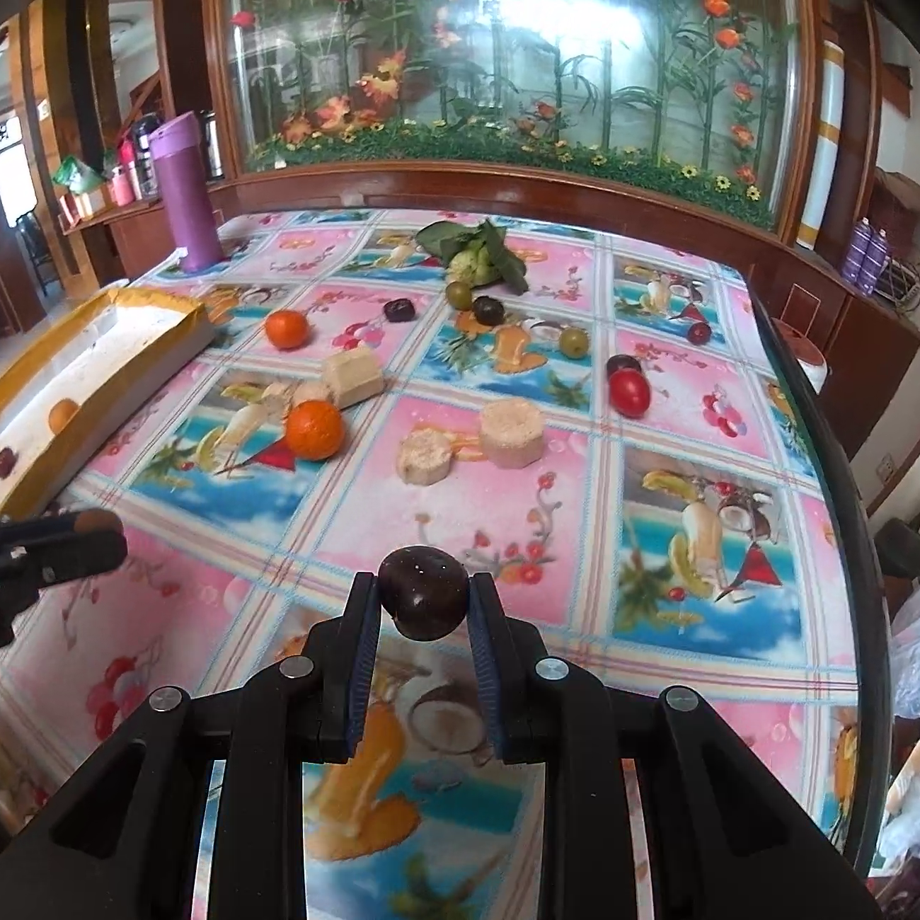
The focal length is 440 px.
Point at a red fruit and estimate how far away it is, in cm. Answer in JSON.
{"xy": [631, 394], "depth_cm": 24.9}
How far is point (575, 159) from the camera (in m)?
0.913
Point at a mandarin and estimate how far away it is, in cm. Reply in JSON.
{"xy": [313, 429], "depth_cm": 22.7}
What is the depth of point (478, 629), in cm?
9.6
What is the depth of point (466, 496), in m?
0.226
